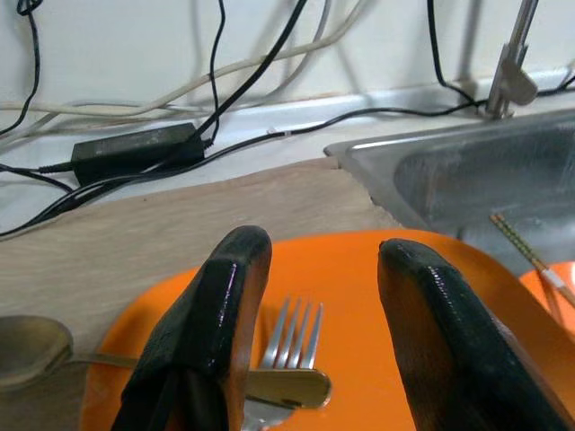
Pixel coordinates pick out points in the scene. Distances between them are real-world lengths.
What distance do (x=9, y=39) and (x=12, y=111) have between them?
0.071 meters

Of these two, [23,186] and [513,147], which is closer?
[23,186]

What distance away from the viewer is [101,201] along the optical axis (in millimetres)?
348

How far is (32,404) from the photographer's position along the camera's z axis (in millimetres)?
173

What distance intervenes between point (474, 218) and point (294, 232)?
1.129ft

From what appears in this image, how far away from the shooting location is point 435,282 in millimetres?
72

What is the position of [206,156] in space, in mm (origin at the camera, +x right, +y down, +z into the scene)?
(-98, -71, 420)

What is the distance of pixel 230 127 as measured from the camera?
0.452 m

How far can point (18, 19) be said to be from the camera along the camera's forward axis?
13.64 inches

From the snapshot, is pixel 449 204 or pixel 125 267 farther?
pixel 449 204

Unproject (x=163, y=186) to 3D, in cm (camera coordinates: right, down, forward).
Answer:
(-13.1, -3.3, 37.4)

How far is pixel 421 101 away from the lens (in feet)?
1.676

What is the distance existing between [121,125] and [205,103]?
9.7 centimetres

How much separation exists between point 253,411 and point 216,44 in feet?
1.217

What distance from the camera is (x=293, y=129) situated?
47.0 cm

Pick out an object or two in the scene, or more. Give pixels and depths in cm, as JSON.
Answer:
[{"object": "fork", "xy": [292, 337], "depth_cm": 20.1}, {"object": "chopstick", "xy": [529, 259], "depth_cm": 44.2}, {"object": "spoon", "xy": [31, 346], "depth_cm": 19.4}]

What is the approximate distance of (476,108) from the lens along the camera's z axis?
516 mm

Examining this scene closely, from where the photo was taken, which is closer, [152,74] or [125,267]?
[125,267]
